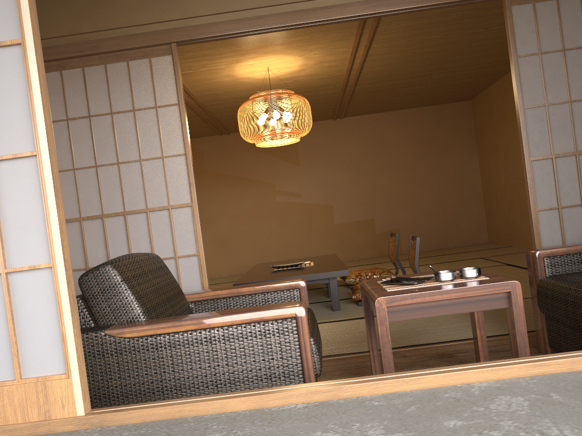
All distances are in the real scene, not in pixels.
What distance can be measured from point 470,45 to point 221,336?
504 cm

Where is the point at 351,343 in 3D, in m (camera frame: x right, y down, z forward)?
(0.39, 0.74, 3.21)

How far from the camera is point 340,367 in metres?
2.75

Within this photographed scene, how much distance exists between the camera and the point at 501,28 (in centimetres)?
513

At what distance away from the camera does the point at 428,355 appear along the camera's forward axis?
2.75 metres

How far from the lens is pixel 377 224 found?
28.9 ft

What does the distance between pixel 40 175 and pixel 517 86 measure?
2.58m

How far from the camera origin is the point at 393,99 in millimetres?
7798

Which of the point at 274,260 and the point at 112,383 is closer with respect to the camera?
the point at 112,383

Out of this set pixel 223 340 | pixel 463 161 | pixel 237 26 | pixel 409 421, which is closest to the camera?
pixel 409 421

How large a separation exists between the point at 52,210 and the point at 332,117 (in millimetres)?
7685

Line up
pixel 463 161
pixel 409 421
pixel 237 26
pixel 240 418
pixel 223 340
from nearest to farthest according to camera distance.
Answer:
pixel 409 421, pixel 240 418, pixel 223 340, pixel 237 26, pixel 463 161

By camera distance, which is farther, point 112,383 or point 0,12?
point 0,12

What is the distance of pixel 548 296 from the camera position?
2.31 m

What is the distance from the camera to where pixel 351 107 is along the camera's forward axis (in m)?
7.98

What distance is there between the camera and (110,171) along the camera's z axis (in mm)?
3242

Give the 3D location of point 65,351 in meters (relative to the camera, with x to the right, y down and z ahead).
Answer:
(-0.57, 0.31, 1.28)

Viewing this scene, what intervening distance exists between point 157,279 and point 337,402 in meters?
1.24

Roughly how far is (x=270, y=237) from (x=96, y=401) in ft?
23.3

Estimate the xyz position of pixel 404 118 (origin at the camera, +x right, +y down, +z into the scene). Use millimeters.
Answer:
(1971, -1909, 8760)

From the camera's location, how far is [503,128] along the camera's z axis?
24.6 ft

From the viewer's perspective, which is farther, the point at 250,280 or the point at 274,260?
the point at 274,260

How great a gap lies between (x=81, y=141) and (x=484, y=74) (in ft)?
18.2
